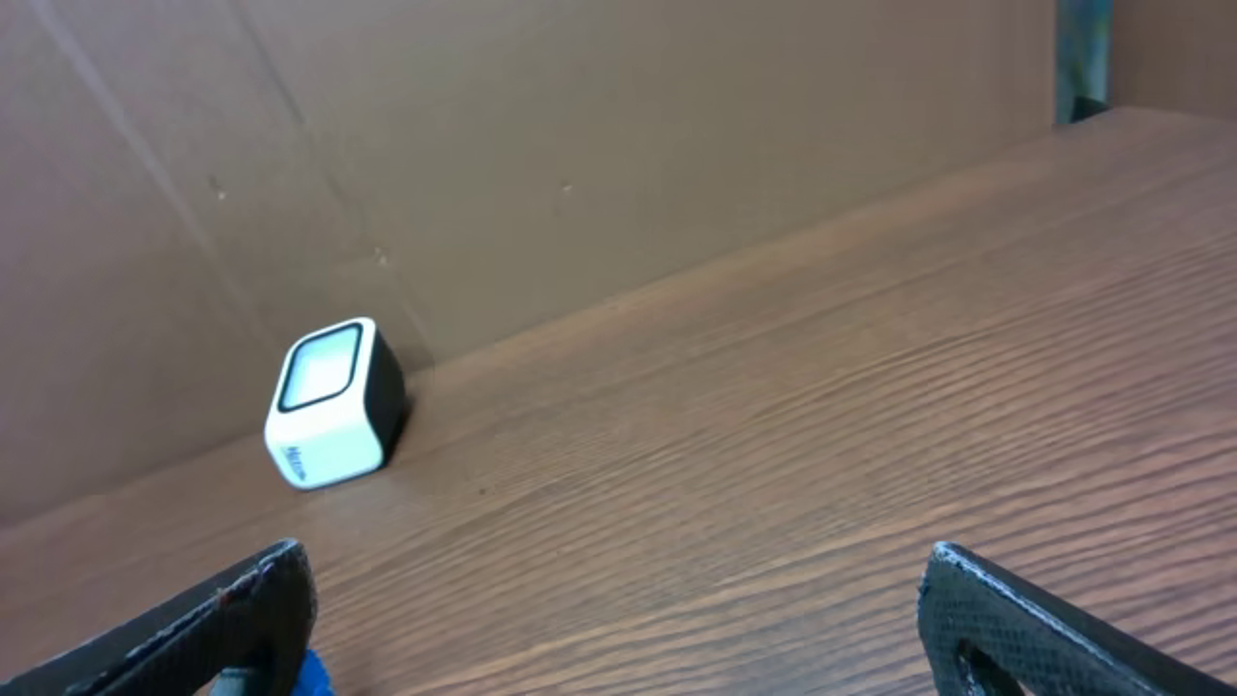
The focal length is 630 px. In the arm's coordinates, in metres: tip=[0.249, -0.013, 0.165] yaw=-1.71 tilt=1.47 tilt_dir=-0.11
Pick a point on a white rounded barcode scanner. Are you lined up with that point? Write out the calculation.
White rounded barcode scanner: pixel (337, 414)
Where the gripper would land if it went straight down: below the picture
Gap right in the picture ≈ -0.276 m
Gap up in the picture ≈ 0.328 m
Picture right, in the arm's axes = (cos(yaw), sin(yaw)) = (cos(-1.71), sin(-1.71)) = (-0.139, -0.990)
Picture up, in the arm's axes = (-sin(yaw), cos(yaw)) = (0.990, -0.139)
Move = gap right * picture right + gap up * picture up = -0.276 * (-0.139, -0.990) + 0.328 * (0.990, -0.139) = (0.363, 0.228) m
Goal = tip + move = (0.249, -0.013) + (0.363, 0.228) = (0.612, 0.215) m
Length of the move = sqrt(0.363^2 + 0.228^2) = 0.429 m
Lined up (within 0.02 m)? 0.429 >= 0.02, so no
